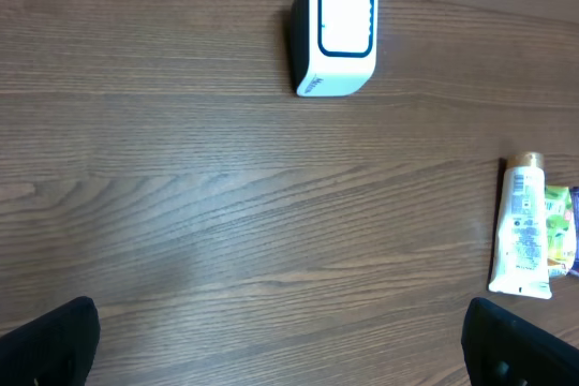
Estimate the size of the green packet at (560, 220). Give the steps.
True size ≈ 12.9 cm
Edge pixels: (559, 187), (563, 275)
Size in pixels = √((563 - 559)² + (275 - 187)²) = 88 px
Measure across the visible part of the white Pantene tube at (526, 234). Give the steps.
True size ≈ 21.1 cm
Edge pixels: (519, 294), (537, 153)
Size in pixels = √((537 - 519)² + (294 - 153)²) = 142 px
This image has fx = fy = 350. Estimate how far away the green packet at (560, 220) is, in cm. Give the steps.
Distance = focal length · true size / size in pixels = 350 · 12.9 / 88 = 51.3 cm
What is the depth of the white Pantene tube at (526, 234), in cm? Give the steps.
Distance = focal length · true size / size in pixels = 350 · 21.1 / 142 = 52.0 cm
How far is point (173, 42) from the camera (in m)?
0.385
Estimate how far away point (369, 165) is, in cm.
46.0
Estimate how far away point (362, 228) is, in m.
0.444
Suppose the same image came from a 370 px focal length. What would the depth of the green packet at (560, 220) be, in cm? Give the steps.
Distance = focal length · true size / size in pixels = 370 · 12.9 / 88 = 54.2 cm
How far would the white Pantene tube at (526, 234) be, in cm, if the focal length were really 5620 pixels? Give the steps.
Distance = focal length · true size / size in pixels = 5620 · 21.1 / 142 = 835.1 cm
